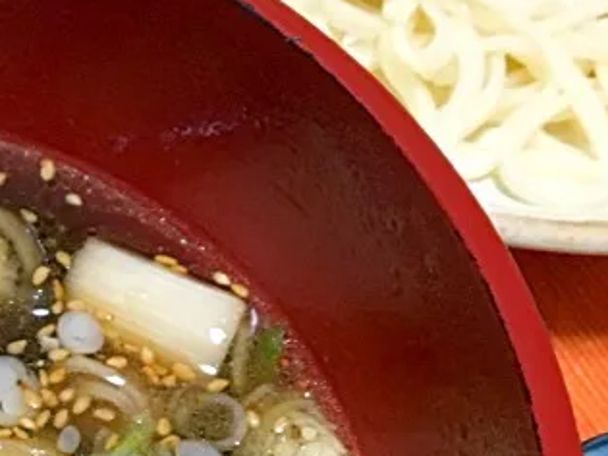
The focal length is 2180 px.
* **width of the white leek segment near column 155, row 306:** 0.5 inches
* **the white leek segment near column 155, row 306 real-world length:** 1.1 inches
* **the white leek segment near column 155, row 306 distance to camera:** 13.5 inches
